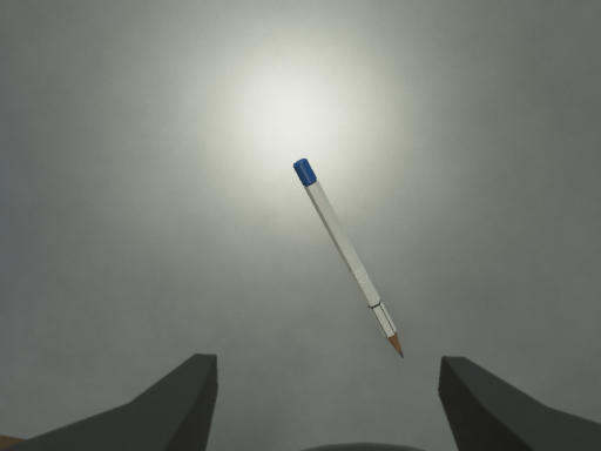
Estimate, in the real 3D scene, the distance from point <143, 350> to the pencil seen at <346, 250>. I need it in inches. 4.9 in
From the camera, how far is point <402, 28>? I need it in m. 0.213 m
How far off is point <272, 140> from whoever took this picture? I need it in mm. 225 mm
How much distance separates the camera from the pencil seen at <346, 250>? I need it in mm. 236 mm
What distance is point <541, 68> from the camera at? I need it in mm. 222 mm
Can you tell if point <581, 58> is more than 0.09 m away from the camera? yes
